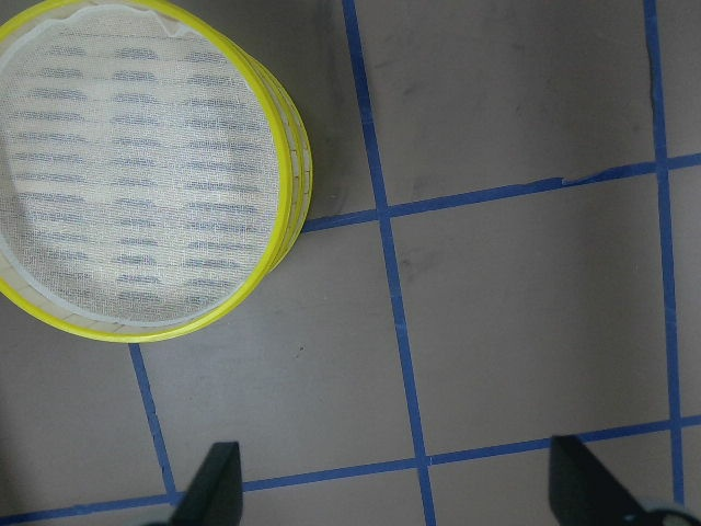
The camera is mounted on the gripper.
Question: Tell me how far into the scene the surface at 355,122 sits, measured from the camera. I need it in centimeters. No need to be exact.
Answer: Its depth is about 42 centimeters.

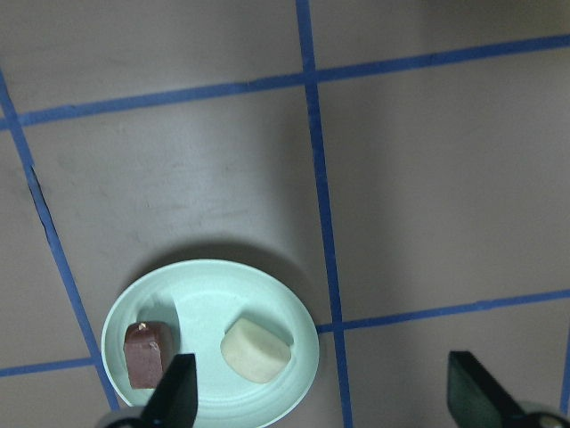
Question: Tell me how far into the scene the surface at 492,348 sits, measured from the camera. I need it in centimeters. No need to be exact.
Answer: Its depth is about 42 centimeters.

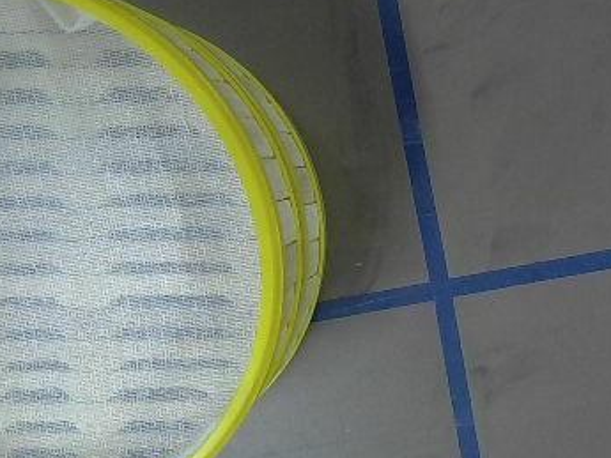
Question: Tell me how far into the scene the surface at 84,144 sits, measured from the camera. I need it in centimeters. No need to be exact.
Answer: Its depth is about 35 centimeters.

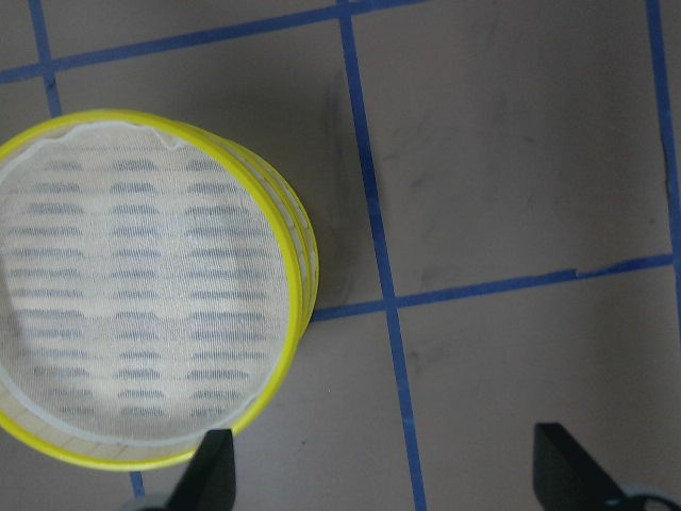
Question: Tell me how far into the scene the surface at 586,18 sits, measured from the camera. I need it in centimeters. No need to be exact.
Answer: Its depth is about 38 centimeters.

